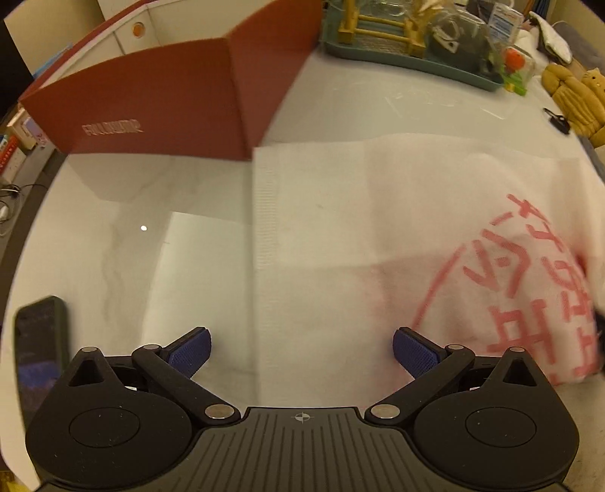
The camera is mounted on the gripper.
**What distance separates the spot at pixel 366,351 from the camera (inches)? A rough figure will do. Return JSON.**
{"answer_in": 6}

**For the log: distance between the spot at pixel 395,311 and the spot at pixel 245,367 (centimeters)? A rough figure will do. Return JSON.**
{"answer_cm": 10}

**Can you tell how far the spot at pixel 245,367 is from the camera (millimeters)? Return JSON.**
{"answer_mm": 161}

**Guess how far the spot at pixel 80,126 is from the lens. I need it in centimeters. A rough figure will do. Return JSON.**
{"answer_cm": 19}

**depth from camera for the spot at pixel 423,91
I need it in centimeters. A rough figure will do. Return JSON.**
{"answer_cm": 26}

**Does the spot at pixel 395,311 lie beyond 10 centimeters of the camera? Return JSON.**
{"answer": true}

